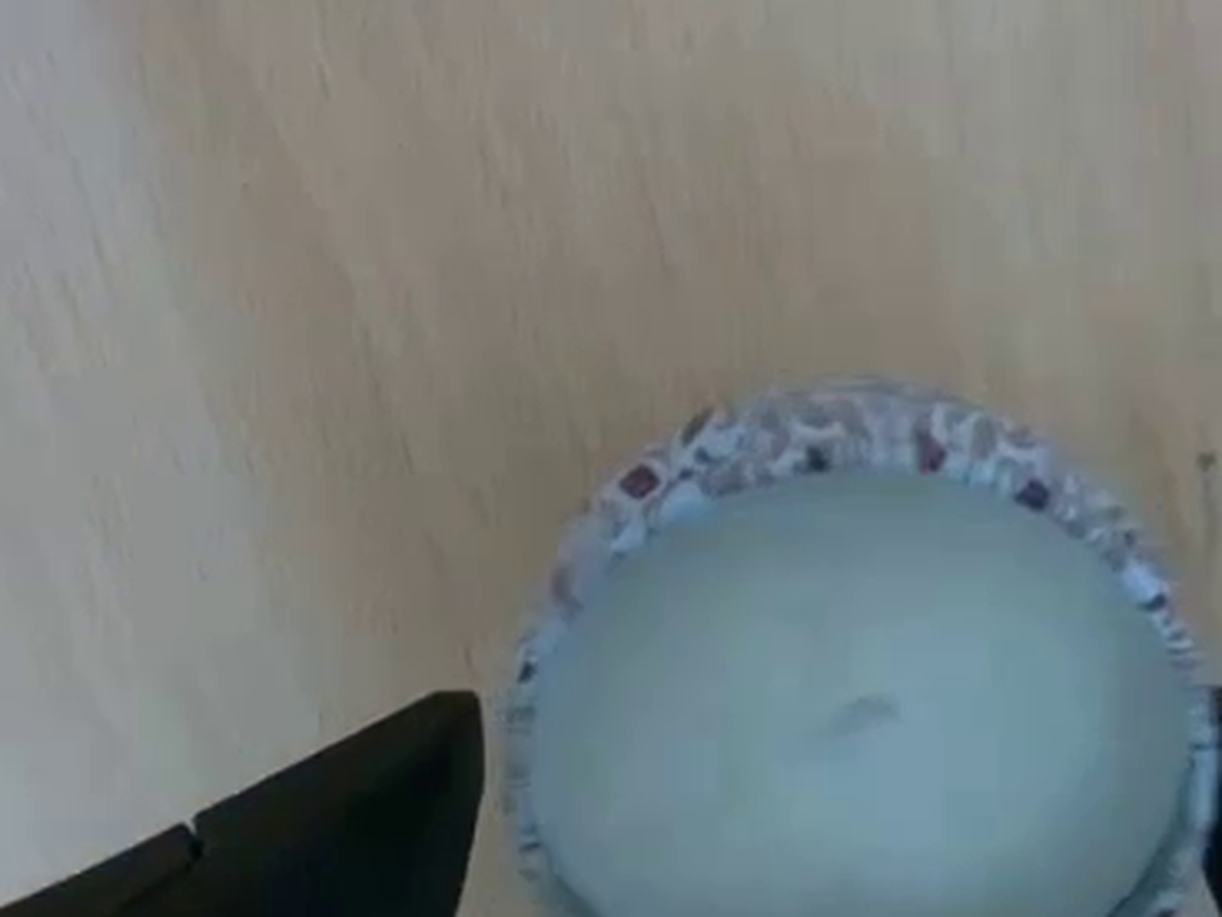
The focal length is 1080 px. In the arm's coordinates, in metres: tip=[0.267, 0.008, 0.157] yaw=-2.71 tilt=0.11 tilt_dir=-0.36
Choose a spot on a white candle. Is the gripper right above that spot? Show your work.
White candle: at (861, 732)
Where the gripper would land: (825, 730)
Gap right in the picture ≈ 0.002 m
Gap up in the picture ≈ 0.008 m
Picture right, in the arm's axes = (cos(yaw), sin(yaw)) = (cos(-2.71), sin(-2.71)) = (-0.908, -0.418)
Picture up, in the arm's axes = (-sin(yaw), cos(yaw)) = (0.418, -0.908)
Move = gap right × picture right + gap up × picture up = 0.002 × (-0.908, -0.418) + 0.008 × (0.418, -0.908) = (0.002, -0.008) m
Goal = tip + move = (0.267, 0.008) + (0.002, -0.008) = (0.269, 0.000) m
Distance to move = √(0.002² + (-0.008)²) = 0.008 m
Lined up (within 0.02 m)? 0.008 < 0.02, so yes
